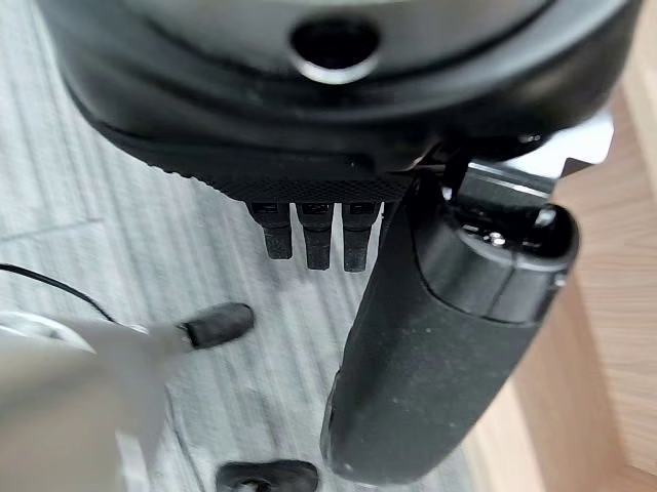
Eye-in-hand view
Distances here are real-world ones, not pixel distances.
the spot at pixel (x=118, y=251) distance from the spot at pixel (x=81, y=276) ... 0.065 m
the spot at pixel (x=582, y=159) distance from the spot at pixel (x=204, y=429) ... 0.619 m
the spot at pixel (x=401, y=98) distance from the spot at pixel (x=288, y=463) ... 0.625 m
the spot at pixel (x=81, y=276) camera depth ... 0.495 m
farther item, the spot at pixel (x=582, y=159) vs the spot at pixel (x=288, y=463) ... the spot at pixel (x=288, y=463)
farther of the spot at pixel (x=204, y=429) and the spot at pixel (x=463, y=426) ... the spot at pixel (x=204, y=429)
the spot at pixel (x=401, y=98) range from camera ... 0.047 m
